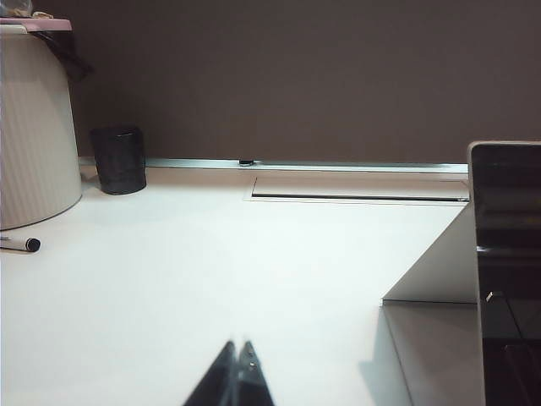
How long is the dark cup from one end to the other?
11.1 cm
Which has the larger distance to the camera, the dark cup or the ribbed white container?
The dark cup
